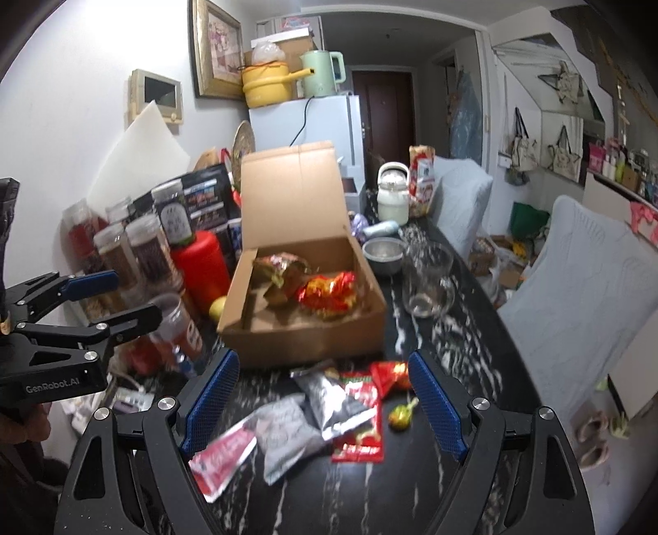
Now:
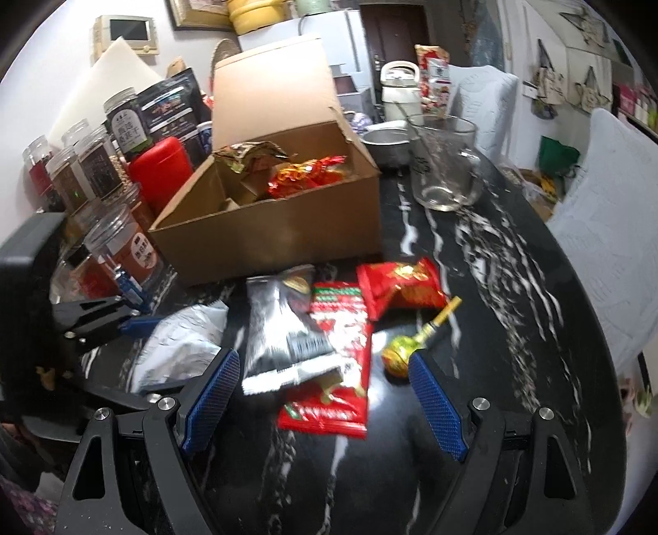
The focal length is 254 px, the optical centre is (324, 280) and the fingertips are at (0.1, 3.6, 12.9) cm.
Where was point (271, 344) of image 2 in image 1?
[334, 410]
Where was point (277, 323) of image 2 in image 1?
[333, 398]
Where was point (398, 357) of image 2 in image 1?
[398, 417]
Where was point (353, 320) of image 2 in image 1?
[370, 397]
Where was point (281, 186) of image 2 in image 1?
[309, 297]
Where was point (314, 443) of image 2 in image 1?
[353, 468]
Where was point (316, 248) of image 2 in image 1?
[338, 351]
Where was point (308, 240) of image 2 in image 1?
[334, 347]
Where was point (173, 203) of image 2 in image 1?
[231, 310]
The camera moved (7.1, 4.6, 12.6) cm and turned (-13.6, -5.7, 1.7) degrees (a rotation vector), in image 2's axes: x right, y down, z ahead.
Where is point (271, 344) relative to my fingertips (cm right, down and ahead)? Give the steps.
Match in image 1: (334, 410)
Lens distortion: small
Corrected for the turn = (334, 410) rotated by (13.6, 5.7, -1.7) degrees = (360, 341)
Parallax in x = 360 - 271 = 89 px
Pixels from centre = 360 - 324 = 36 px
Depth = (focal length * move right - pixels from centre * move ahead) / parallax = (254 * 7.1 - 36 * 12.6) / 89 = (1803.4 - 453.6) / 89 = 1349.8 / 89 = 15.2 cm
Right of the camera ≈ -3.3 cm
Down from the camera ≈ 4.0 cm
From the fingertips = (right, down, depth) - fingertips = (-3.3, 4.0, 15.2) - (0.1, 3.6, 12.9) = (-3.4, 0.4, 2.3) cm
If I closed now, would that point be between the fingertips? no
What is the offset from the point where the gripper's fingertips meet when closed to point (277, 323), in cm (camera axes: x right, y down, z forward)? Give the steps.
Match in image 1: (333, 398)
Lens distortion: small
Corrected for the turn = (333, 398) rotated by (13.6, 5.7, -1.7) degrees = (359, 331)
Parallax in x = 359 - 277 = 82 px
Pixels from centre = 359 - 324 = 35 px
Depth = (focal length * move right - pixels from centre * move ahead) / parallax = (254 * 7.1 - 35 * 12.6) / 82 = (1803.4 - 441) / 82 = 1362.4 / 82 = 16.6 cm
Right of the camera = (x - centre x) * depth / focal length = (277 - 324) * 16.6 / 254 = -3.1 cm
Down from the camera = (y - centre y) * depth / focal length = (323 - 280) * 16.6 / 254 = 2.8 cm
From the fingertips = (right, down, depth) - fingertips = (-3.1, 2.8, 16.6) - (0.1, 3.6, 12.9) = (-3.2, -0.8, 3.7) cm
If I closed now, would that point be between the fingertips? no
